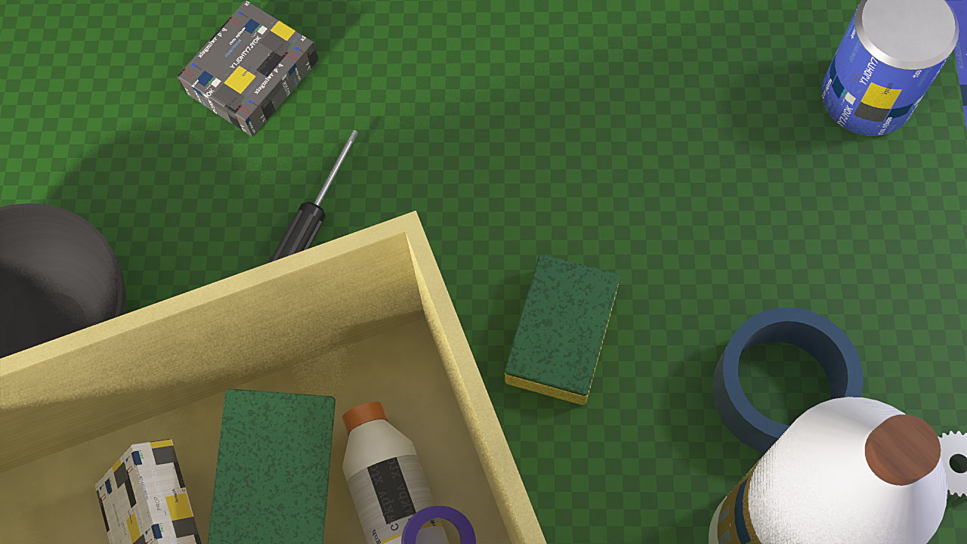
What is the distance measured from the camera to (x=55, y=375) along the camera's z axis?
73.9 cm

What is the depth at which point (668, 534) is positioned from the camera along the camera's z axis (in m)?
0.832

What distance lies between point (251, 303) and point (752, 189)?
0.408m

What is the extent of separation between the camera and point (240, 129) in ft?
3.141

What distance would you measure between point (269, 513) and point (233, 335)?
4.71 inches

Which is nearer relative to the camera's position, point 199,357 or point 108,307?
point 199,357

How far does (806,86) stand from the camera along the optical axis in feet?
3.139

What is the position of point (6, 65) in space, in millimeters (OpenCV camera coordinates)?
(-398, -173, 985)

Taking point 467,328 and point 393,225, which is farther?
point 467,328

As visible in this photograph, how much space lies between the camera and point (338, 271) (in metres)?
0.755

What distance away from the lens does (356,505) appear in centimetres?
80.8

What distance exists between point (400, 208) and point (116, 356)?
267mm

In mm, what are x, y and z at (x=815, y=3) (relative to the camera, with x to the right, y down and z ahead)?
(277, -224, 984)

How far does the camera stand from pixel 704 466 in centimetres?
84.9

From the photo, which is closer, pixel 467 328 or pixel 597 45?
pixel 467 328

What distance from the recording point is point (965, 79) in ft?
5.698

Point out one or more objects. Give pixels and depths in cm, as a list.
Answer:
- bottle (386,478): 79.7 cm
- can (888,63): 84.1 cm

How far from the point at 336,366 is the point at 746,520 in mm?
332
